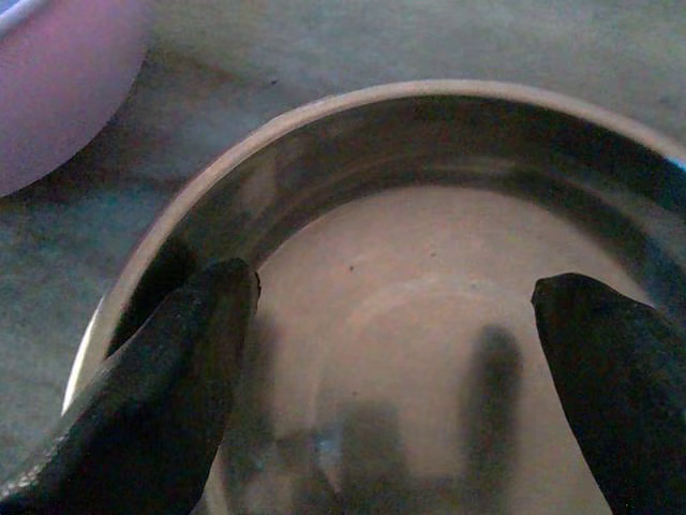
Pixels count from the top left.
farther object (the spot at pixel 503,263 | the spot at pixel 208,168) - The spot at pixel 503,263.
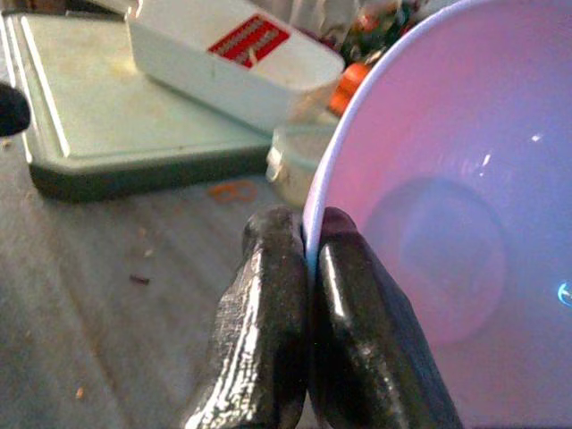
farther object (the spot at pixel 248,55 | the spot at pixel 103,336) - The spot at pixel 248,55.
